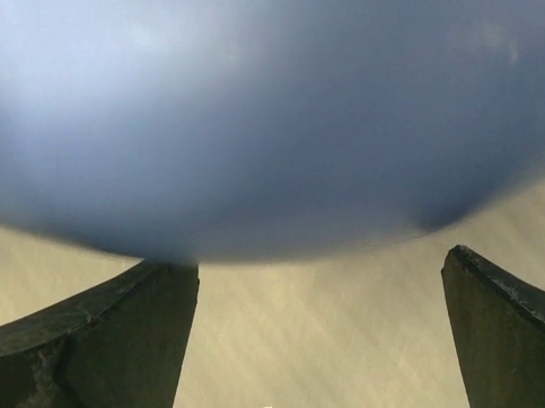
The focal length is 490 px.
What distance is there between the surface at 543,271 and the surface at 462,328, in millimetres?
Around 181 millimetres, point to point.
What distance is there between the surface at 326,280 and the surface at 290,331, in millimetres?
Around 41 millimetres, point to point.
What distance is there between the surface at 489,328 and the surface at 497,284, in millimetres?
Around 10 millimetres, point to point.
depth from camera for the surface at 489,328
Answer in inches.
That's 4.1 inches.
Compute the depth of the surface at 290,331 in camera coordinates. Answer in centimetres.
Roughly 31.0 centimetres from the viewpoint.
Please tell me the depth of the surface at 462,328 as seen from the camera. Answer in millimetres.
Depth: 125 millimetres.
